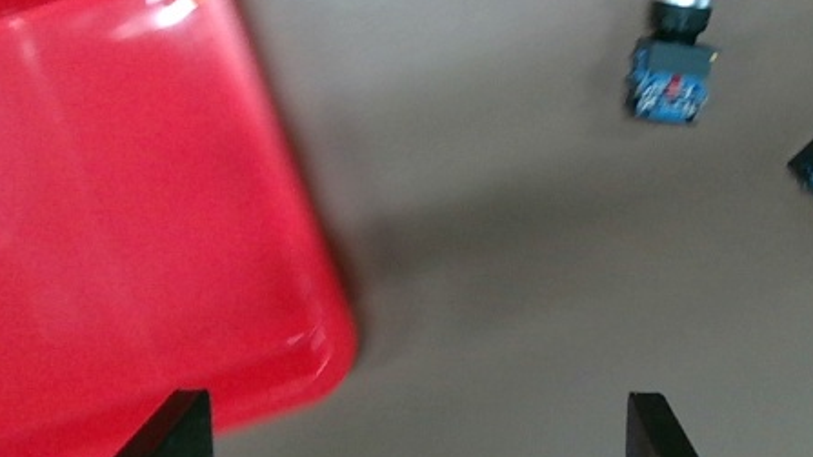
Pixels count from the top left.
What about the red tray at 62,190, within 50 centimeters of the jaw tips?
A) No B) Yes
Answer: B)
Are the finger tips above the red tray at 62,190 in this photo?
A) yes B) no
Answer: B)
